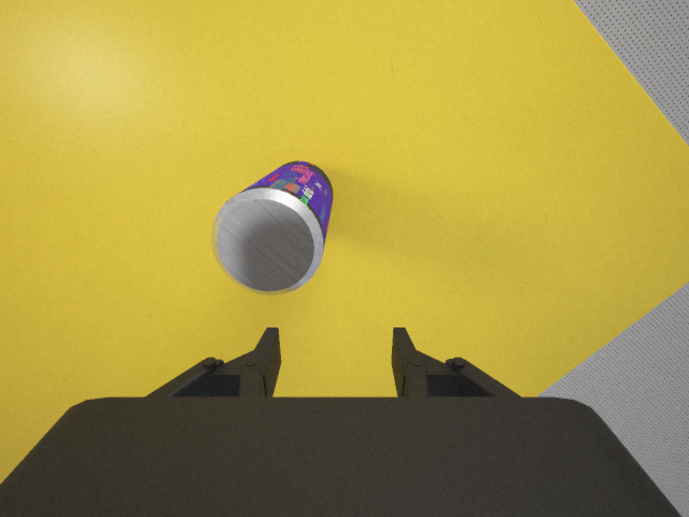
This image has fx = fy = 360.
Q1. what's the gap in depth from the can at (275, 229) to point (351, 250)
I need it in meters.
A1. 0.145 m

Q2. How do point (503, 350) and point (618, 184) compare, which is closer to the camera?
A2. Point (618, 184)

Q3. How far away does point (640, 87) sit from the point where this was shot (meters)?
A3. 0.261 m

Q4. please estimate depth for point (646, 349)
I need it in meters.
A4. 1.406 m

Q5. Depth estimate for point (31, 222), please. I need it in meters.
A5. 0.300 m

